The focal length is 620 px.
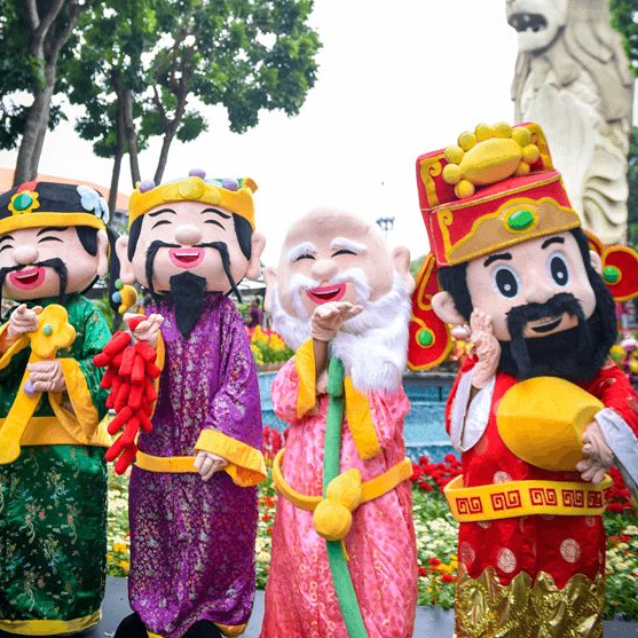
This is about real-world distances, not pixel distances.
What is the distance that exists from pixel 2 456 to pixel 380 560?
1624 millimetres

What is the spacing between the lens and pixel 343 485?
230 cm

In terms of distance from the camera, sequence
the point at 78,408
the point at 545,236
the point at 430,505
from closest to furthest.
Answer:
the point at 545,236, the point at 78,408, the point at 430,505

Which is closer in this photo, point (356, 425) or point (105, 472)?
point (356, 425)

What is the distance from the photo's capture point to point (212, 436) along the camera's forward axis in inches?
97.7

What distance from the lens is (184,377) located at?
2716 mm

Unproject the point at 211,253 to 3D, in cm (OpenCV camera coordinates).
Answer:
(-49, -29, 276)

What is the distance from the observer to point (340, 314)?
2300mm

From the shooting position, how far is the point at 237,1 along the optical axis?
1490cm

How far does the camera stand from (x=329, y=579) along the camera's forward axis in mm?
2329

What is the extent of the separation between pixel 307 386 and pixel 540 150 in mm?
1283

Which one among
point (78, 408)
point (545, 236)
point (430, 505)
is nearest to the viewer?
point (545, 236)

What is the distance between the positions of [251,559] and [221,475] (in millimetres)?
398

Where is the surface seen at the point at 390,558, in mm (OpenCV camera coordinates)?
(262, 887, 2333)

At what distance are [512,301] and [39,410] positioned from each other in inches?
80.8

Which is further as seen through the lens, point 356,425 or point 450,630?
point 450,630

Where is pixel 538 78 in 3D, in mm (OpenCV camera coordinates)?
(5471, -5997, 15431)

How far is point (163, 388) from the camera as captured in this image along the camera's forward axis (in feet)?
8.94

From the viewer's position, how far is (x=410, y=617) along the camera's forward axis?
2332 mm

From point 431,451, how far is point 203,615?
4517mm

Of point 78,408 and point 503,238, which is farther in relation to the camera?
point 78,408

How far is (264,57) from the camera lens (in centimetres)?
1588

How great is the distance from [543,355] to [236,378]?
49.5 inches
